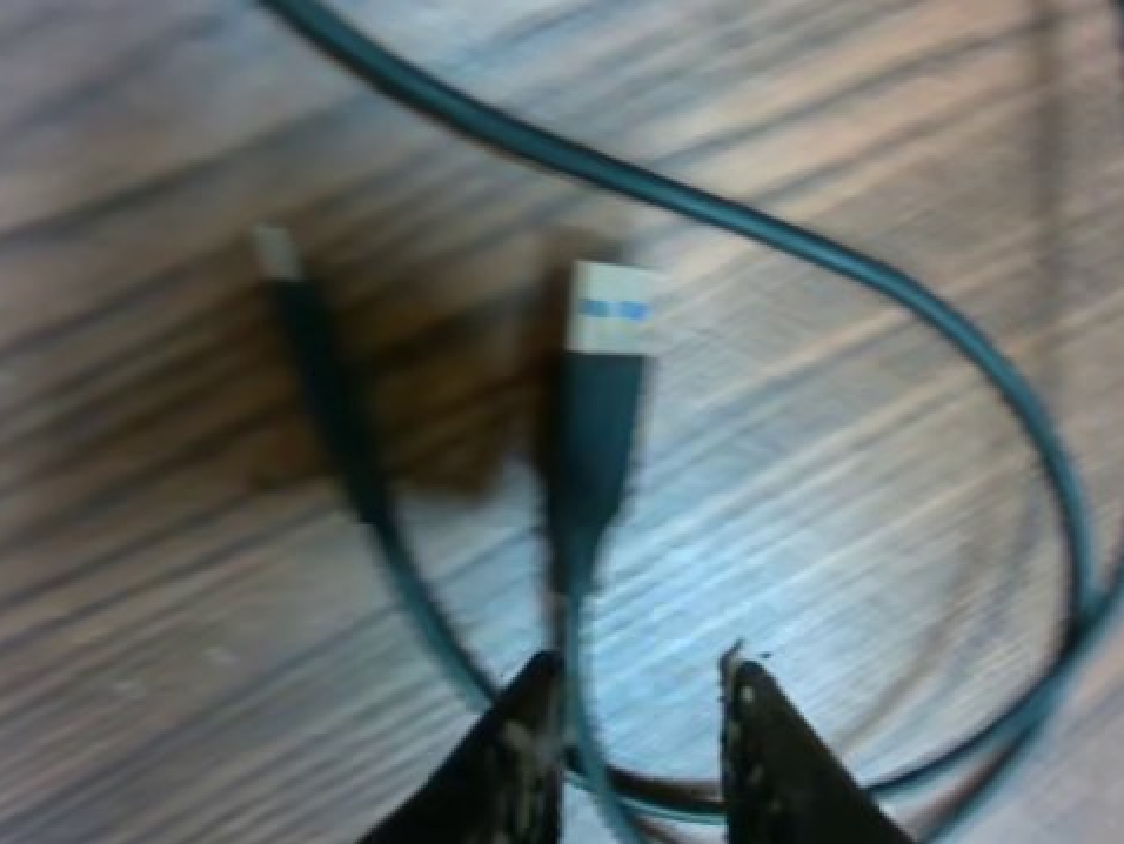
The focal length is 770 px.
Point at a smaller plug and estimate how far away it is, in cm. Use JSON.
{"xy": [278, 255], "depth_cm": 10.1}
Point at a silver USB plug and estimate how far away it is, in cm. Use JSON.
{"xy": [605, 318], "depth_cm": 10.7}
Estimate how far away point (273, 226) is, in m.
0.100
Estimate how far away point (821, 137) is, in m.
0.116
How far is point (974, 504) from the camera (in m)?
0.143
